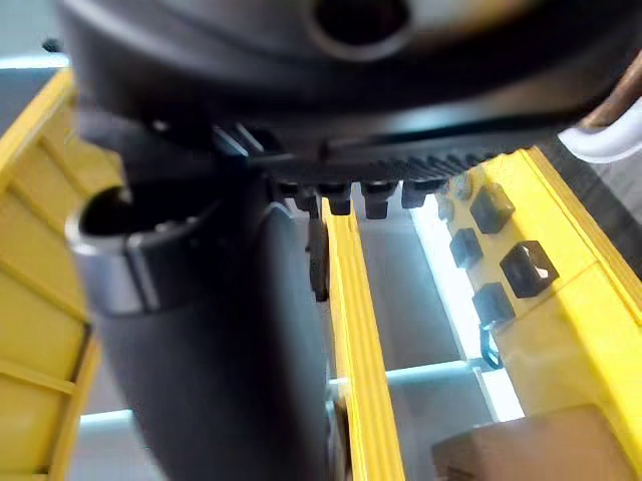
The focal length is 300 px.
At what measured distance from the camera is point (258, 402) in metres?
0.061

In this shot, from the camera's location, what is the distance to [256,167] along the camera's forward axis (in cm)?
6.4

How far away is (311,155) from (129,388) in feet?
0.185

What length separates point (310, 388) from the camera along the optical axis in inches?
2.89

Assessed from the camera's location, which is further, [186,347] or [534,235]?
[534,235]

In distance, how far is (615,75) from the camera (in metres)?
0.051

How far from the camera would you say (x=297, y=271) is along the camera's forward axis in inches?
2.81

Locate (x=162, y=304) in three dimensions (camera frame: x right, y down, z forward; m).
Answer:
(-0.028, 0.010, 0.051)

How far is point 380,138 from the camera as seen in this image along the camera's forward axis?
0.189ft

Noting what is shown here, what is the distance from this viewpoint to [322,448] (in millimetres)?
78

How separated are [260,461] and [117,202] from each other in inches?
2.35

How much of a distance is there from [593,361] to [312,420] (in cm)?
73.9

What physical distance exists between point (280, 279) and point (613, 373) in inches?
29.14

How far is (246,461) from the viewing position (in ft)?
0.208

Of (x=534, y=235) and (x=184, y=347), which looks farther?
(x=534, y=235)

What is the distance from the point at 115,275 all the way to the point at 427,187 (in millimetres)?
91

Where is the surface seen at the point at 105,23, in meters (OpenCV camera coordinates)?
(-0.032, -0.032, 0.043)

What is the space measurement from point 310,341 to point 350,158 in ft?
0.144

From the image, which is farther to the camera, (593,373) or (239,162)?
(593,373)

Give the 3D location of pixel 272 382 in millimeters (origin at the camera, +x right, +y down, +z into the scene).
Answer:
(-11, 28, 63)

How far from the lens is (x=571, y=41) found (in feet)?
0.140
